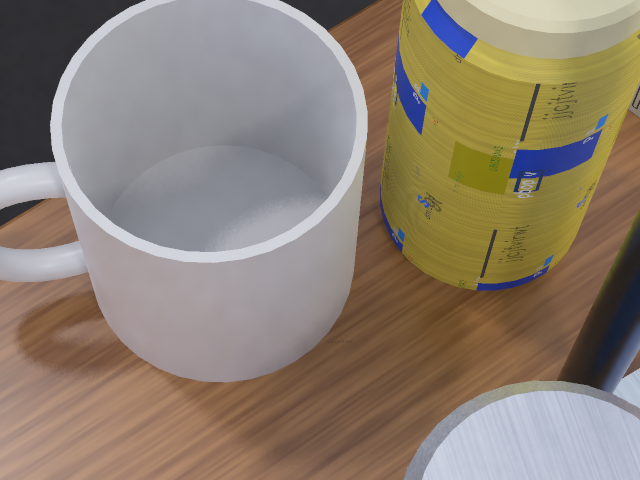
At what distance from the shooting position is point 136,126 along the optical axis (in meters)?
0.459

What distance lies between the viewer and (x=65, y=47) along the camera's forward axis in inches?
37.05

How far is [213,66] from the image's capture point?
0.446 meters

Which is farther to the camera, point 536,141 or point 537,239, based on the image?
point 537,239

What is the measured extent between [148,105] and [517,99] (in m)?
0.137

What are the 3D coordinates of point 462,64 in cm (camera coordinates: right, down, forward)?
(3.5, -4.3, 36.0)

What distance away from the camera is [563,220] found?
1.426 feet

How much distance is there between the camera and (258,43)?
431 mm

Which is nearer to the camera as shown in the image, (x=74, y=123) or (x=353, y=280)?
(x=74, y=123)

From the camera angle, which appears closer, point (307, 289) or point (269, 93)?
point (307, 289)

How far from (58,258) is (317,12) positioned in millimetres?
693

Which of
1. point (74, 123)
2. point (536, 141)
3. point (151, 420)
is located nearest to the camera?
point (536, 141)

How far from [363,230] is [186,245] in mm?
58

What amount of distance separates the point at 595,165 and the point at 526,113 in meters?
0.052

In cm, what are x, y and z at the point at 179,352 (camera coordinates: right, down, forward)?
(-4.2, 3.4, 44.0)

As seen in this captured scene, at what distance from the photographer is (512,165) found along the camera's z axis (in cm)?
39.2

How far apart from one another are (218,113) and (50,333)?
8.8cm

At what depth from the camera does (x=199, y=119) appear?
0.474m

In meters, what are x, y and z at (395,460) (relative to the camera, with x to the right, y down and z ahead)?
(0.023, 0.067, 0.449)

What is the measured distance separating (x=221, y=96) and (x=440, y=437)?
0.164m

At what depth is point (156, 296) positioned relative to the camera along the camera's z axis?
404 millimetres

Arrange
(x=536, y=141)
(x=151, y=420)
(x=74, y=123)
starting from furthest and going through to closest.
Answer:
(x=151, y=420) > (x=74, y=123) > (x=536, y=141)

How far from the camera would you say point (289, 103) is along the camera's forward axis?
0.454 meters
